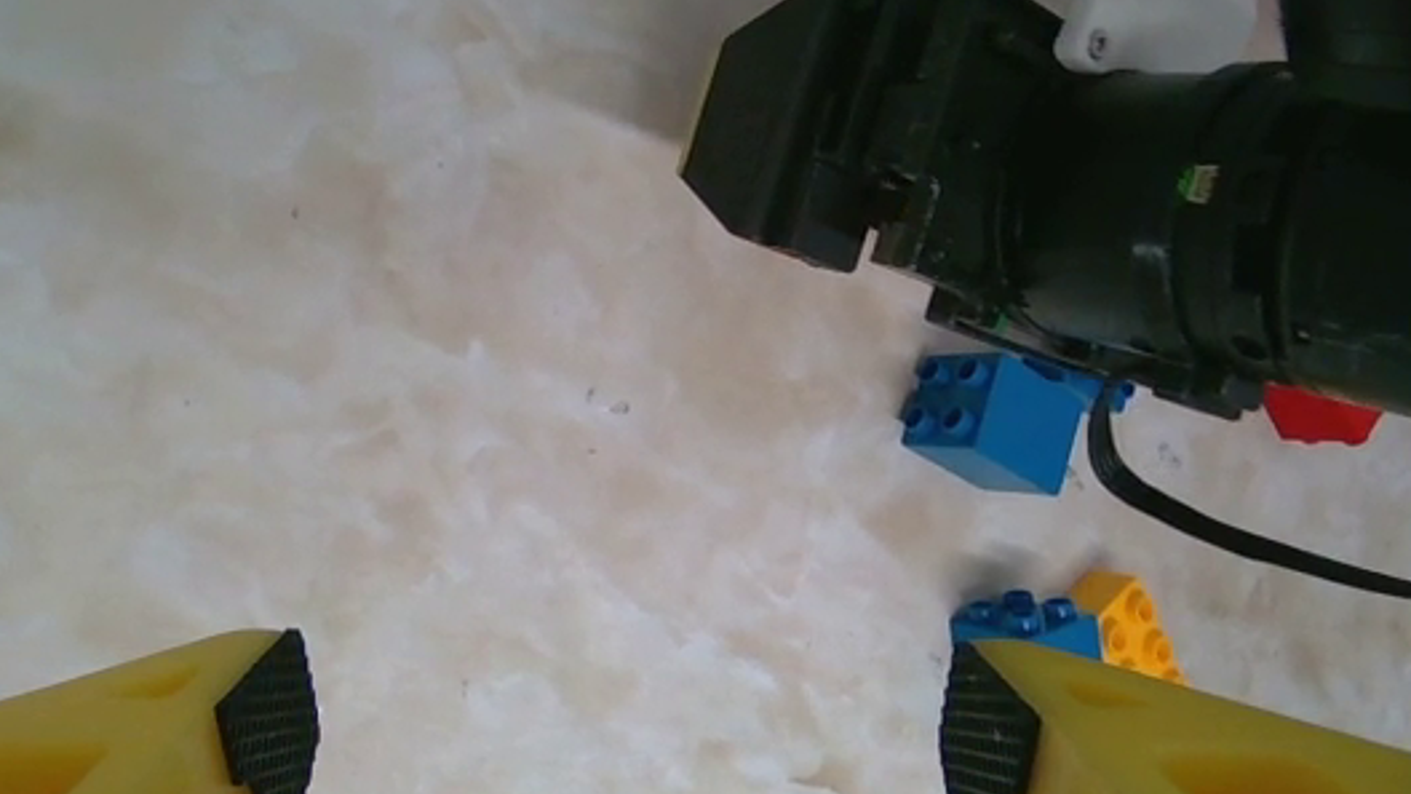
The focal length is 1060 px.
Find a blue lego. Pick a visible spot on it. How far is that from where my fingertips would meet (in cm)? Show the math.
Where the fingertips would meet: at (630, 686), depth ~ 9.4 cm
Blue lego: at (1000, 418), depth ~ 31.1 cm
Ahead = object depth - fingertip depth = 31.1 - 9.4 = 21.7 cm
Right of the fingertips ~ 11.2 cm
Down from the fingertips ~ 0.0 cm
Total distance = sqrt(ahead**2 + right**2 + down**2) = sqrt(21.7**2 + 11.2**2 + 0.0**2) = 24.4 cm
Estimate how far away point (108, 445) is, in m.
0.231
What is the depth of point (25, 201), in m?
0.227
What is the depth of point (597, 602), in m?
0.281
